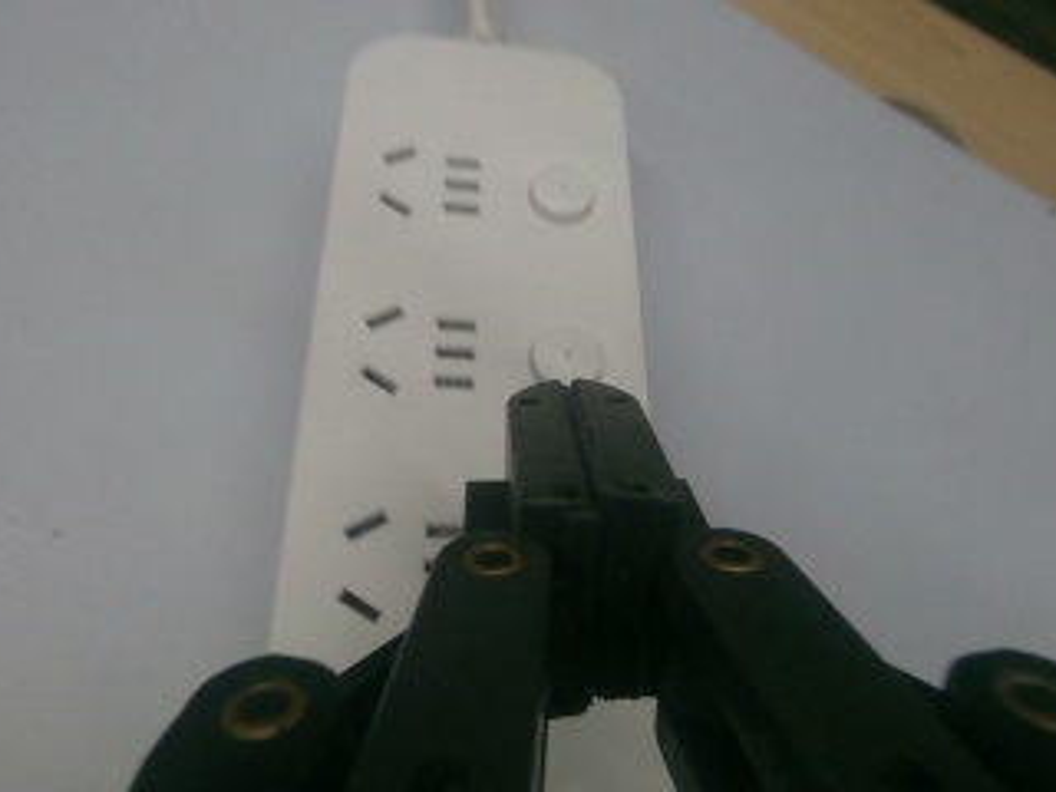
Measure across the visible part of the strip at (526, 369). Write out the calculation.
Real size ≈ 6.6 cm
Opposite edges: (312, 341), (645, 386)
Apparent size = √((645 - 312)² + (386 - 341)²) = 336 px
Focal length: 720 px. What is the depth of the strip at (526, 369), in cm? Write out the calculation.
Distance = focal length · real size / apparent size = 720 · 6.6 / 336 = 14.1 cm
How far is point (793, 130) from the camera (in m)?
0.227
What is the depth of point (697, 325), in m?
0.190
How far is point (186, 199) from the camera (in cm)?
18.6
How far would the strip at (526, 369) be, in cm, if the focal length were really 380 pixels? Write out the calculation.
Distance = focal length · real size / apparent size = 380 · 6.6 / 336 = 7.5 cm
